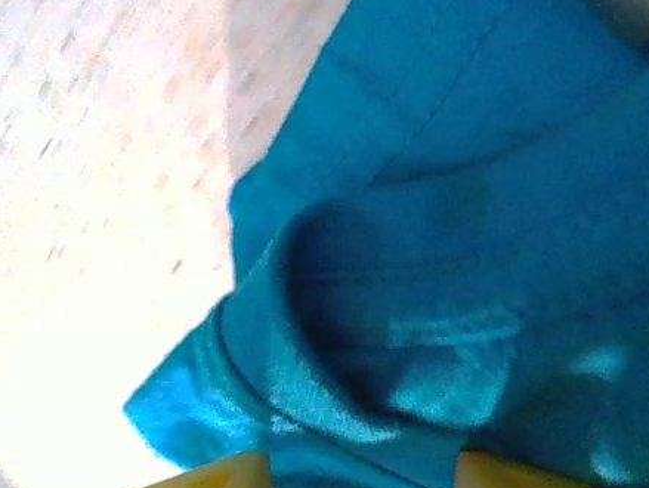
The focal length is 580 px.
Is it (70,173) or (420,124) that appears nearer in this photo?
(420,124)

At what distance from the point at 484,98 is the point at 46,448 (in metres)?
0.230

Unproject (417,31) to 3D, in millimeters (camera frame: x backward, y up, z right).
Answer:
(-84, 31, 14)

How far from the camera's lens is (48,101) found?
5.86 inches

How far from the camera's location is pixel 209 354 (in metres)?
0.093

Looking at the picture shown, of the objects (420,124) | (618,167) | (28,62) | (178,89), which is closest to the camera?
(618,167)

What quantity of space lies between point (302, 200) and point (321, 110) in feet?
0.054

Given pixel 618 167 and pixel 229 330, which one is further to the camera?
pixel 229 330

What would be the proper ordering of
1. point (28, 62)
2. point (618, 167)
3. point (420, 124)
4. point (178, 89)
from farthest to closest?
1. point (28, 62)
2. point (178, 89)
3. point (420, 124)
4. point (618, 167)

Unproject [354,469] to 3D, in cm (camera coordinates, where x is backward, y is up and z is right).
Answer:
(-9.2, -3.7, 0.5)

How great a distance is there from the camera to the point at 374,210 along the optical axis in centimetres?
8.4

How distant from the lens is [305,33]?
104 millimetres

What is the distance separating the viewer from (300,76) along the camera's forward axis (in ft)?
0.352

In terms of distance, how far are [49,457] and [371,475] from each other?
197mm

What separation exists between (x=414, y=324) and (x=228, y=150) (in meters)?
0.065

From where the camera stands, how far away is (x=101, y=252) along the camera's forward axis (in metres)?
0.162

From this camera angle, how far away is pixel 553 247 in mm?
69

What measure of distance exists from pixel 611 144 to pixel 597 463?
39 mm

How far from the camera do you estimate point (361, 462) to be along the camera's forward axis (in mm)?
91

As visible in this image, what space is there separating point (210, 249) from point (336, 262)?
60mm

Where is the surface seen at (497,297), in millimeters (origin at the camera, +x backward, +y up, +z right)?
(-71, -7, 22)

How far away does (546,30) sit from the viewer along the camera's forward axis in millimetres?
75

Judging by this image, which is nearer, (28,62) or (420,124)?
(420,124)
